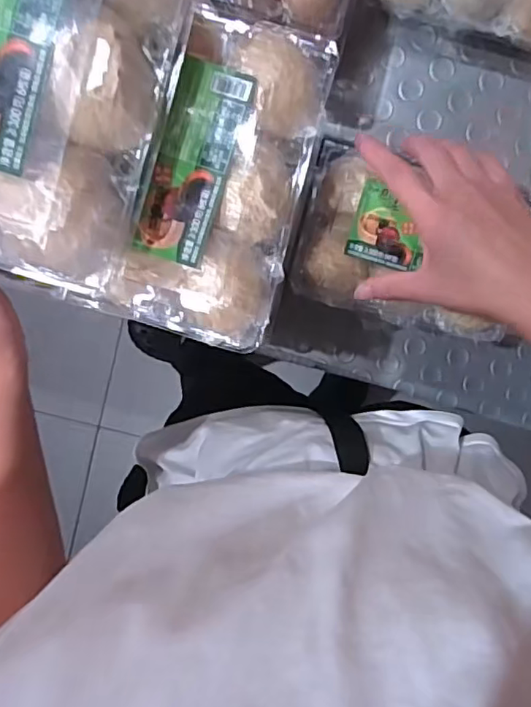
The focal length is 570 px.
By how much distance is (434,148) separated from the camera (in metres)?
0.381

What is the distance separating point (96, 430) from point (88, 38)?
3.871 ft

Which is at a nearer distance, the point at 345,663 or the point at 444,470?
the point at 345,663

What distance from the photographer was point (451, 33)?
1.665 feet

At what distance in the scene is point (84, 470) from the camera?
1.327 meters

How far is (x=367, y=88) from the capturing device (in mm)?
512

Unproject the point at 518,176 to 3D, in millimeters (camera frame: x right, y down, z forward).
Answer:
(223, -154, 496)

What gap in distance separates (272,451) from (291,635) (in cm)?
22.8

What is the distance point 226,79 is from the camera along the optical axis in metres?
0.302

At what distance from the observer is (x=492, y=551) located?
0.904 ft

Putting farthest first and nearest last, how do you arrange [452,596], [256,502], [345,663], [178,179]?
[256,502]
[178,179]
[452,596]
[345,663]

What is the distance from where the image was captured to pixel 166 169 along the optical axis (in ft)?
1.014

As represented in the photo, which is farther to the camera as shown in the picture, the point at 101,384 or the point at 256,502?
the point at 101,384

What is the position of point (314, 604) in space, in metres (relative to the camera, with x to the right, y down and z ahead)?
(0.021, 0.106, 0.233)

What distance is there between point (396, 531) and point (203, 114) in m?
0.237

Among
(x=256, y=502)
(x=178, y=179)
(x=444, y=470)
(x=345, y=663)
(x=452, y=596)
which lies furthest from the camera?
(x=444, y=470)

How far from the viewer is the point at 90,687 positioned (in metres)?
0.202

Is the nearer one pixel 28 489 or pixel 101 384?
pixel 28 489

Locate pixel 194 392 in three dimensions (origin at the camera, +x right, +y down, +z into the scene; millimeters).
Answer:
(-126, 73, 1046)

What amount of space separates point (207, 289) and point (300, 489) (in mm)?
141

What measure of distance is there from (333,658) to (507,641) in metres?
0.070

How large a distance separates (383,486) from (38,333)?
1.093 meters

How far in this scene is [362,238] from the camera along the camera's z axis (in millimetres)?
426
